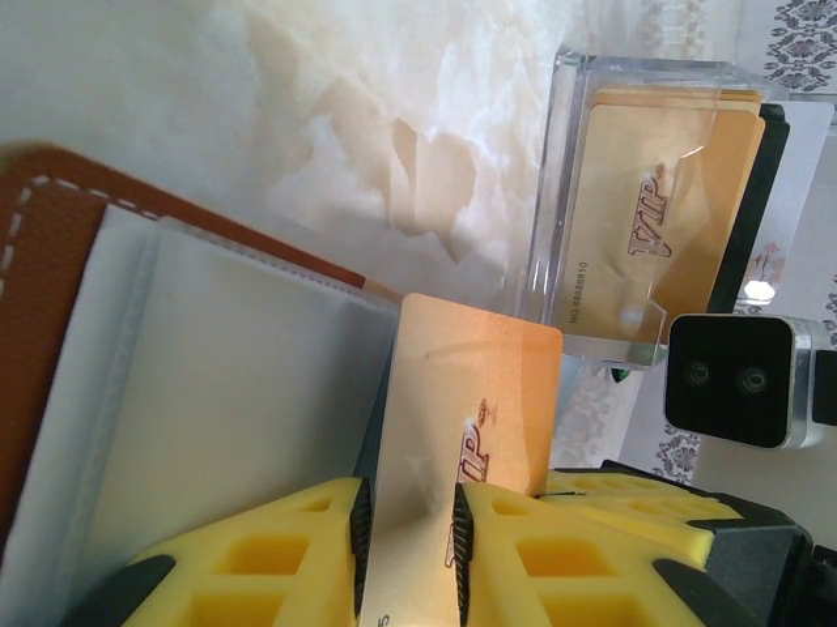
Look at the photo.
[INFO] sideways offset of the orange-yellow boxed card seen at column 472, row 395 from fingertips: right by 1.2 centimetres
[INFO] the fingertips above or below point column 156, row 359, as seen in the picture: below
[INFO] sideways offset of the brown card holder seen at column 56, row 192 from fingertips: left by 3.7 centimetres
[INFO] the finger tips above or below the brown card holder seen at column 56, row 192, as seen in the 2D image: below
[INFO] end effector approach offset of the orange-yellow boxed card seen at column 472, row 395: 1.6 centimetres
